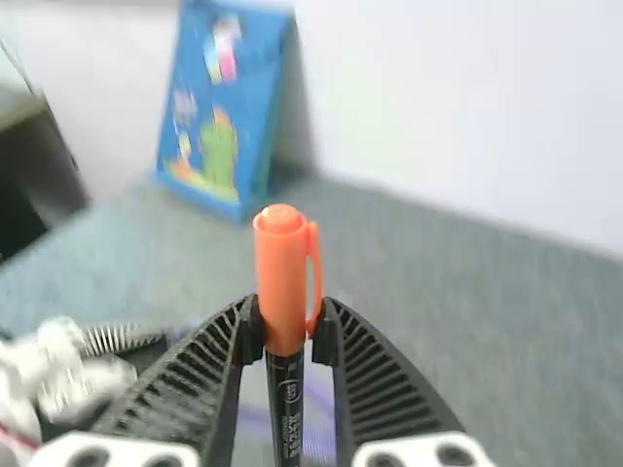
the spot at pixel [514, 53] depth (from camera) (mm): 423
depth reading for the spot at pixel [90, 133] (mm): 1082
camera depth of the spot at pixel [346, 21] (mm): 504
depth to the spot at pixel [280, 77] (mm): 565
